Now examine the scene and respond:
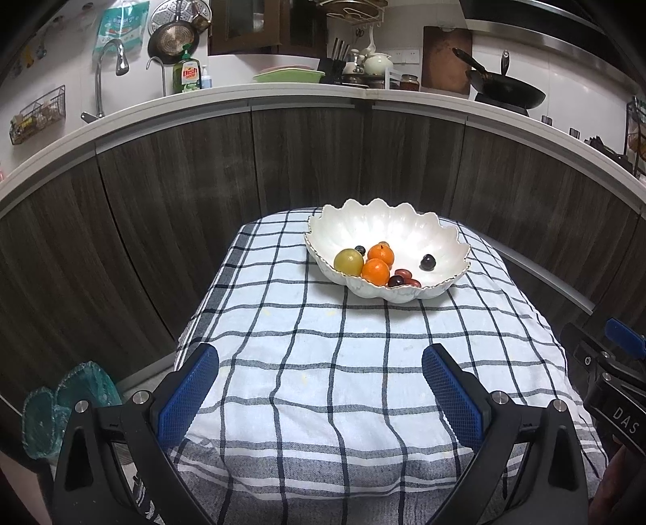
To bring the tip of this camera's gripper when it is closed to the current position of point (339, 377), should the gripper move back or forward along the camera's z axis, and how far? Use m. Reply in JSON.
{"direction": "forward", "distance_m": 0.130}

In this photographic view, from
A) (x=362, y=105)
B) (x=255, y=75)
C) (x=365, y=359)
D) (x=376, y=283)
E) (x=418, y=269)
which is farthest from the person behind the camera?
(x=255, y=75)

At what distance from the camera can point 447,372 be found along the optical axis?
0.080 m

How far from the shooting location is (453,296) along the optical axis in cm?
36.8

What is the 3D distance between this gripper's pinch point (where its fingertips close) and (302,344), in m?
0.179

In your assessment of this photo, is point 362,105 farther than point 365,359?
Yes

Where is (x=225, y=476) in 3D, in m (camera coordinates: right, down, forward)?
(-0.091, 0.191, 0.165)

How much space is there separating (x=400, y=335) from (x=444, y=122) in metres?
0.638

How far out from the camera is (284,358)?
286 millimetres

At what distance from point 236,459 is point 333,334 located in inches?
7.73

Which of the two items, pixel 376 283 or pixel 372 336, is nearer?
pixel 372 336

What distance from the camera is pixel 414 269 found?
41.7 cm

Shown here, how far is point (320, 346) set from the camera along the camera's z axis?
298 mm

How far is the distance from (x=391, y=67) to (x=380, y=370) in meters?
1.350

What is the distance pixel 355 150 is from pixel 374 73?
0.601 metres

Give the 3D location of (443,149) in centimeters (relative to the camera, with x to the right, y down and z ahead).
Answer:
(37.0, -37.6, 60.9)

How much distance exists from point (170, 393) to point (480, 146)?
0.780 metres

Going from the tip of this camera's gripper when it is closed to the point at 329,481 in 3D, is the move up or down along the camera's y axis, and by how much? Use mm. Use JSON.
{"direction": "down", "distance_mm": 154}

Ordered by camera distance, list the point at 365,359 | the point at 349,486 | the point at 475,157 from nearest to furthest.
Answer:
the point at 349,486
the point at 365,359
the point at 475,157

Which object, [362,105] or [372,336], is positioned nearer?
[372,336]

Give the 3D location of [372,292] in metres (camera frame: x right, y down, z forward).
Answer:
(0.066, 0.022, 0.315)

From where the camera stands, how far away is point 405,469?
0.174m

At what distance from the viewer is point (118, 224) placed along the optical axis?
1.403 ft

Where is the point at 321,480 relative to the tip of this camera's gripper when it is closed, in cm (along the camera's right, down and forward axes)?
(0.2, 15.3, 4.0)

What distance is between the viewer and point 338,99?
0.662m

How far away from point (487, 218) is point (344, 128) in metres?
0.548

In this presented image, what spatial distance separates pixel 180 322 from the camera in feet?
2.212
